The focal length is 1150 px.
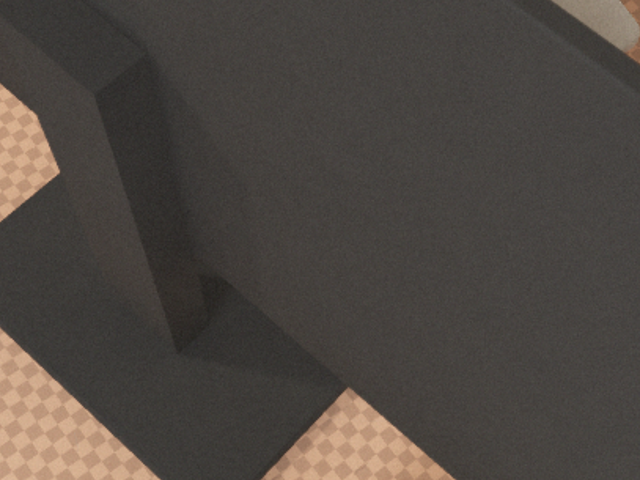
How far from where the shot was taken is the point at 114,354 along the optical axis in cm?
66.6

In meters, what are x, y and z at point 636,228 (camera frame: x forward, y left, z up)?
(0.271, -0.076, 0.003)

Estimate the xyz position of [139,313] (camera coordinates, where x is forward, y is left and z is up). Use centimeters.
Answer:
(66.2, 10.1, -4.1)

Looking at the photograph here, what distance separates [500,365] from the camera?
397mm

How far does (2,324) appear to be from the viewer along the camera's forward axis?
675mm

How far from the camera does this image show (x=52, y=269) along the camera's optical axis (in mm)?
689

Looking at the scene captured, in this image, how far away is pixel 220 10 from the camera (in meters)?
0.358

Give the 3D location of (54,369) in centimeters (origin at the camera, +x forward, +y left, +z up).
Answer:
(66.3, 14.7, -7.1)

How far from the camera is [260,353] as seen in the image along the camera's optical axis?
26.21 inches

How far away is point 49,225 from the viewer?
0.701 m

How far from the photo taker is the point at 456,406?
1.518 ft

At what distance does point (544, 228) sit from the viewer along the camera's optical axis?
0.999 feet
